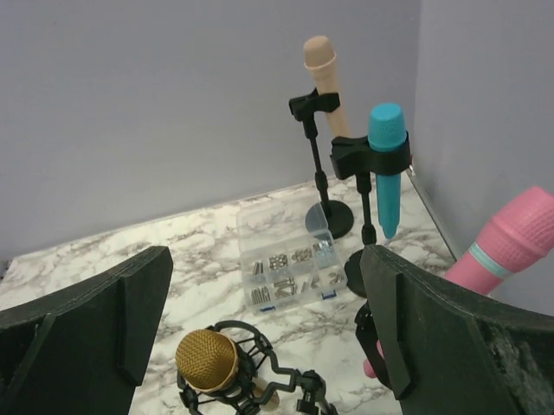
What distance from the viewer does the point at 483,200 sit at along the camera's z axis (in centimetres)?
57.2

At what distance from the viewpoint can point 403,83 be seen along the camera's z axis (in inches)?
28.50

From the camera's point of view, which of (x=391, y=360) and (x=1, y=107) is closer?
(x=391, y=360)

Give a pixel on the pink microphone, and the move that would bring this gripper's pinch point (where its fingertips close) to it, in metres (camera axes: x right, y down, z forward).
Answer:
[511,242], offset (0.178, 0.005, 0.101)

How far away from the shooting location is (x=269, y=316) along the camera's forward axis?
66.3 cm

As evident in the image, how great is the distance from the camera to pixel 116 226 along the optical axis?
93.6 centimetres

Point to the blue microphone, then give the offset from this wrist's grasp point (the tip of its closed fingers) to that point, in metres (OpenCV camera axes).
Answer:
[387, 128], offset (0.131, -0.113, 0.243)

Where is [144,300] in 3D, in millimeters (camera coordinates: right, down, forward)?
(-48, 32, 119)

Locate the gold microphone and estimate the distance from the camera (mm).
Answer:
(206, 360), 269 mm

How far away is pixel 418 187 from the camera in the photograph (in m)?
0.798

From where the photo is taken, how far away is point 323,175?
26.59 inches

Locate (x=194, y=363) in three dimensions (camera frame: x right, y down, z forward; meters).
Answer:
(-0.068, 0.123, 0.269)

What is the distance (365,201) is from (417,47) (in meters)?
0.379

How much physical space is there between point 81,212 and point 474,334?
98.7 centimetres

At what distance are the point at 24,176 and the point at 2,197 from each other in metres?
0.101

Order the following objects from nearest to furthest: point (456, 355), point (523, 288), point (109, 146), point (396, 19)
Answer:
point (456, 355), point (523, 288), point (396, 19), point (109, 146)

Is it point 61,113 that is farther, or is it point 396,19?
point 61,113

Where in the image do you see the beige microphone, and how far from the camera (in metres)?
(321, 74), 0.522 metres

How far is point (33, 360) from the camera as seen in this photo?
6.6 cm

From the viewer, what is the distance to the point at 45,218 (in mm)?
884

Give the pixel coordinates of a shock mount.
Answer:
(288, 378)

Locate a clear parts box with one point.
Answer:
(286, 268)

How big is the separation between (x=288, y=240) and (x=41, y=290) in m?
0.643
